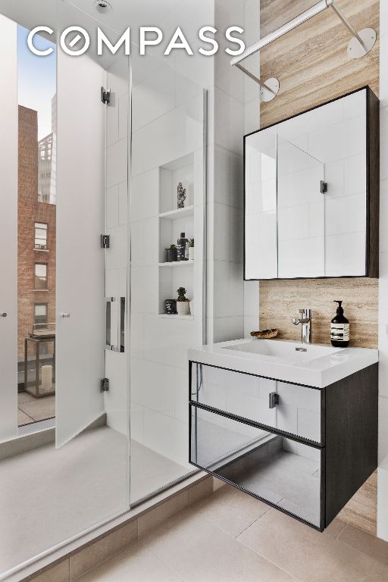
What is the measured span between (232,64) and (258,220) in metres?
0.71

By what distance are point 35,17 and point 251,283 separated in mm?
1973

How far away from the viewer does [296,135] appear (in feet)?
5.52

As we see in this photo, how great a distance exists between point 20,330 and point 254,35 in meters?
2.22

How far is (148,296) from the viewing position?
169 centimetres

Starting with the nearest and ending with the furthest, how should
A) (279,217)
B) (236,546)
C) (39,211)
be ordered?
(236,546), (279,217), (39,211)

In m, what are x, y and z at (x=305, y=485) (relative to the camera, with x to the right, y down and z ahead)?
(0.38, 0.67, 1.20)

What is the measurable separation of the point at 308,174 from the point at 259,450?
1.23 m

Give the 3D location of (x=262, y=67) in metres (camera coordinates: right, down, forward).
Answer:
(0.38, -1.24, 1.93)

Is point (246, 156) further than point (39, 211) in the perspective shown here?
No

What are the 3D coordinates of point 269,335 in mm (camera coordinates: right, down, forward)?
(390, 229, 1803)

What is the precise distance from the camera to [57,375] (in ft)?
6.03

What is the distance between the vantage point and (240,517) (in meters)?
1.64

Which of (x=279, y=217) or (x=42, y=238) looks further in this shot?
(x=42, y=238)

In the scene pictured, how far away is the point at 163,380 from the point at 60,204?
106 centimetres

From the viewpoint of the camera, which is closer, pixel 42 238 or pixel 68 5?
pixel 68 5

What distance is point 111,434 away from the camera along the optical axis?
181cm

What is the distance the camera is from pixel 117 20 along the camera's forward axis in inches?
79.4

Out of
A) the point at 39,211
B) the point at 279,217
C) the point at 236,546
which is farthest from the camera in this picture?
the point at 39,211

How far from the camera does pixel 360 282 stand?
61.1 inches

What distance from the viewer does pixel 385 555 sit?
4.64 feet

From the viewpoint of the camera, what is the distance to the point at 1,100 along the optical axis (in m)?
2.05

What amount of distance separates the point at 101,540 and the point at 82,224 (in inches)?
57.7
